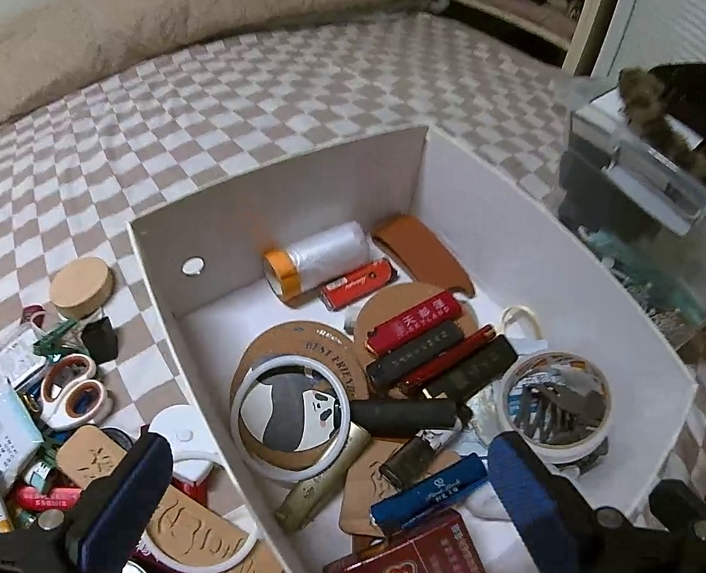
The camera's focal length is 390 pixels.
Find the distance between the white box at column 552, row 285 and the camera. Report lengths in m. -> 0.280 m
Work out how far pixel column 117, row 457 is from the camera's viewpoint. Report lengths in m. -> 0.206 m
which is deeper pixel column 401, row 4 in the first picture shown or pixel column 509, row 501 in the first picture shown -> Pixel column 401, row 4 in the first picture shown
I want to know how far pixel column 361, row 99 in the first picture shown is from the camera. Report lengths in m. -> 0.571 m
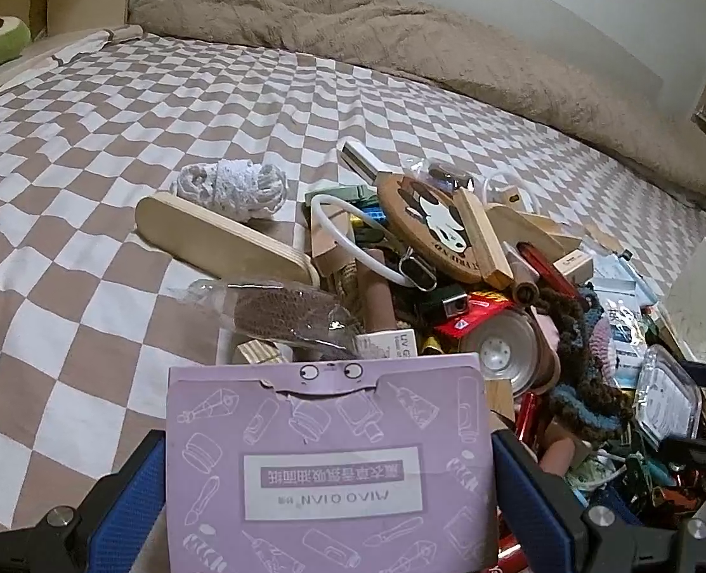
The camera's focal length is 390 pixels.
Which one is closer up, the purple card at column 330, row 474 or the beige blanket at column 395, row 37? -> The purple card
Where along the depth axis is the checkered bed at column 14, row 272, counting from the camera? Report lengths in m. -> 0.171 m
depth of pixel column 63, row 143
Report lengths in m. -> 0.291 m
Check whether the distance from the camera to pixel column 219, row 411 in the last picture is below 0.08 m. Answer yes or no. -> No
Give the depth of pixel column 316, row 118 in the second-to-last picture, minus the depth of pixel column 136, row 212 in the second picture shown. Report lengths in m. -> 0.291 m
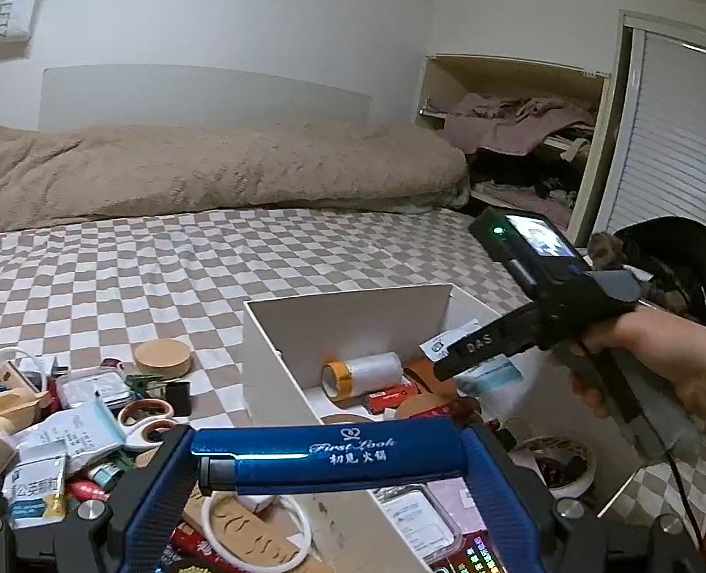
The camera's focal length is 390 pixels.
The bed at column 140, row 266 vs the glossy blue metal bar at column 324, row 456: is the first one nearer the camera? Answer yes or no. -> No
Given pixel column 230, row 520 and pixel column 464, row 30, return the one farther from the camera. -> Pixel column 464, row 30
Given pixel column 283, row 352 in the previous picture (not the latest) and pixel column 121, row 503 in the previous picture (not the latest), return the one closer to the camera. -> Pixel column 121, row 503 in the previous picture (not the latest)
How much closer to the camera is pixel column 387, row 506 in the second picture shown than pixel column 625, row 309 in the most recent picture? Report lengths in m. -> 0.107 m
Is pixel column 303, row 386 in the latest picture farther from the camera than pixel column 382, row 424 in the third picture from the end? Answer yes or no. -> Yes
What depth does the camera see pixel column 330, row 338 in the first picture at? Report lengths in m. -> 0.279 m
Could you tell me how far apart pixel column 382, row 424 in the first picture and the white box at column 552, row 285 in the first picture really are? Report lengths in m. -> 0.172 m
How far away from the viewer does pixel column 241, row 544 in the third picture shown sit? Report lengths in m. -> 0.214 m
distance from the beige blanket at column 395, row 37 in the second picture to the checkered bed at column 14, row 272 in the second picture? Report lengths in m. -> 0.911 m
